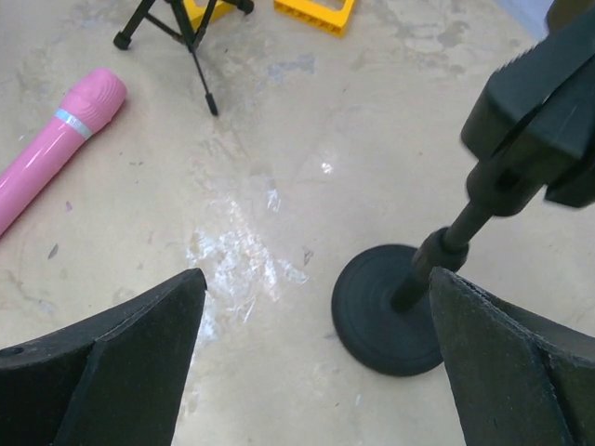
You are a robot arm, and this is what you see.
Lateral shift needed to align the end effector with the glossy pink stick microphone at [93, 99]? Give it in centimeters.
With respect to the gripper tips, the lateral displacement of the glossy pink stick microphone at [93, 99] is 22.1 cm to the left.
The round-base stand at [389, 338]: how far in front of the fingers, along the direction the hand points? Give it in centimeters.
Depth-wise, along the approach, the round-base stand at [389, 338] lies in front of the fingers by 7.4 cm.
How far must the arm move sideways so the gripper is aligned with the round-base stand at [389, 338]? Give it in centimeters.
The left-right offset of the round-base stand at [389, 338] with respect to the end effector is 5.8 cm to the right.
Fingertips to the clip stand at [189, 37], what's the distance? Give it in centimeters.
The distance separating the clip stand at [189, 37] from the fingertips is 39.6 cm.
